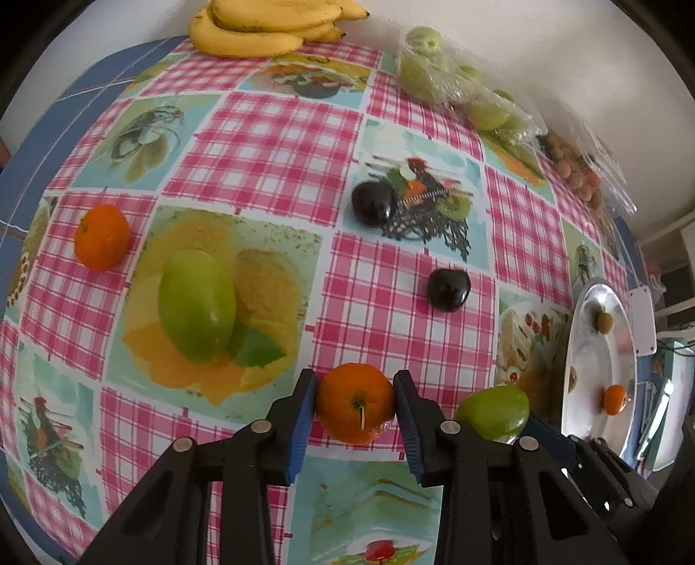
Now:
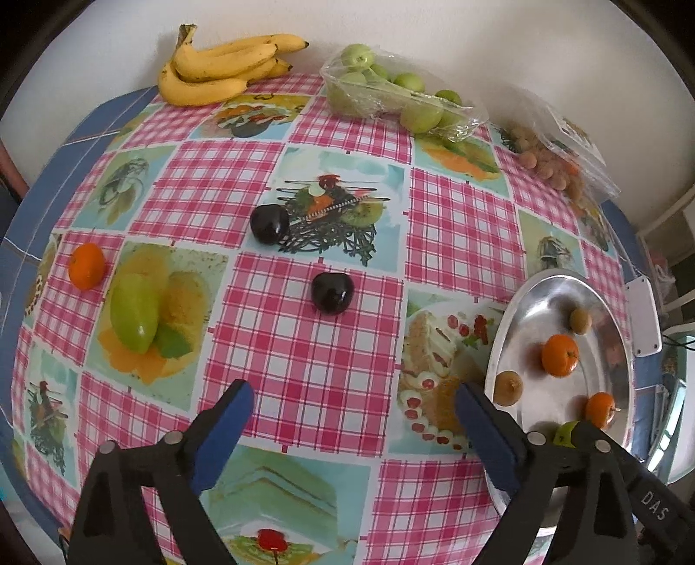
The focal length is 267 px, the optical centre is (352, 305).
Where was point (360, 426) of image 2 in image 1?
hidden
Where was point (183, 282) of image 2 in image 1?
[261, 265]
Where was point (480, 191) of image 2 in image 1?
[535, 197]
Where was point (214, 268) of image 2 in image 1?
[304, 249]
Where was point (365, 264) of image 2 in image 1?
[465, 260]
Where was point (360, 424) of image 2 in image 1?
hidden
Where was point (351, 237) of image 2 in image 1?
[448, 230]
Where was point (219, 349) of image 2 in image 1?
[323, 352]
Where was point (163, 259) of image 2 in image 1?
[225, 232]
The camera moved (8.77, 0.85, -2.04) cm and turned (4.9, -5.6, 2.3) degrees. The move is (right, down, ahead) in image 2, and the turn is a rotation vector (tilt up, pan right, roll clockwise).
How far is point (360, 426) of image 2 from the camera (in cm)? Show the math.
In image 1: hidden, so can't triangulate
Depth by eye ≈ 15.7 cm
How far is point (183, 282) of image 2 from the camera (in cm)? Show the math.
In image 1: (261, 265)
Lens distortion: too large to triangulate
Depth by eye ≈ 16.9 cm
